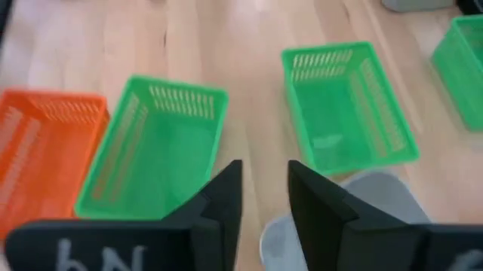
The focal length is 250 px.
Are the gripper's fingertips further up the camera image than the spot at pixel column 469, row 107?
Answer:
No
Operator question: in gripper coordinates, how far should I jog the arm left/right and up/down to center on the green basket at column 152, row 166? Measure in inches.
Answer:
Left 5 in, down 3 in
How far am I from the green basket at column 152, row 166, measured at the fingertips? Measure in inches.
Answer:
Approx. 8 in
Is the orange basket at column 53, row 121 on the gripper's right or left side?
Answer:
Left
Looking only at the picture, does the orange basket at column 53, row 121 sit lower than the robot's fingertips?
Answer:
No
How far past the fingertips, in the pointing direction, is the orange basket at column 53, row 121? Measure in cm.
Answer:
Approx. 19 cm
